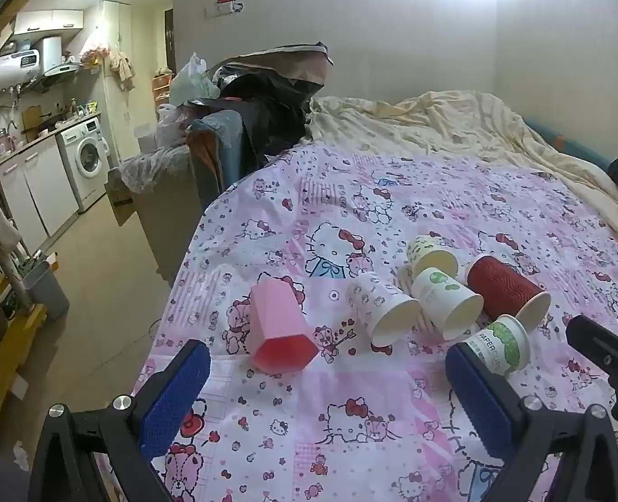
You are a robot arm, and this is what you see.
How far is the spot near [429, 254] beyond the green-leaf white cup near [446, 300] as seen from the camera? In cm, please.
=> 6.3
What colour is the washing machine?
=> White
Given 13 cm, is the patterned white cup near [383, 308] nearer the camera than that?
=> no
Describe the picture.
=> Several cups lie on their sides on a pink cartoon-print cloth in front of a gripper, with a kitchen area and a washing machine in the background.
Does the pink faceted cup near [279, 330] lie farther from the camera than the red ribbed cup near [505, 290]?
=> no
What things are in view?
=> Cups, patterned cloth, gripper fingers, plastic bags, washing machine, cabinets, bin
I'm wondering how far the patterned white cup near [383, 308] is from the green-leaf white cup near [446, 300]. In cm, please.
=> 8.2
